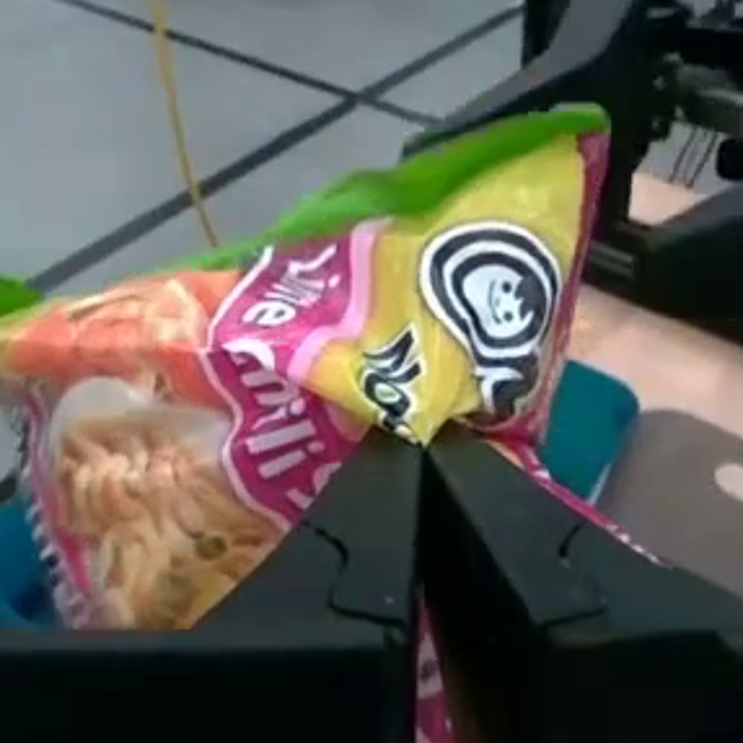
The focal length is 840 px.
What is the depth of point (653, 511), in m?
0.39
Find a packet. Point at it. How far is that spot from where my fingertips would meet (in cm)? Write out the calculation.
Where the fingertips would meet: at (405, 442), depth ≈ 11.0 cm
Packet: at (192, 387), depth ≈ 11.4 cm
Forward = object depth − fingertip depth = 11.4 − 11.0 = 0.4 cm
Right of the fingertips ≈ -2.8 cm
Down from the fingertips ≈ -0.7 cm
Straight-line distance = √(forward² + right² + down²) = √(0.4² + (-2.8)² + (-0.7)²) = 2.9 cm
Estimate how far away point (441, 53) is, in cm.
312.9
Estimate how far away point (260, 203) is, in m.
2.26
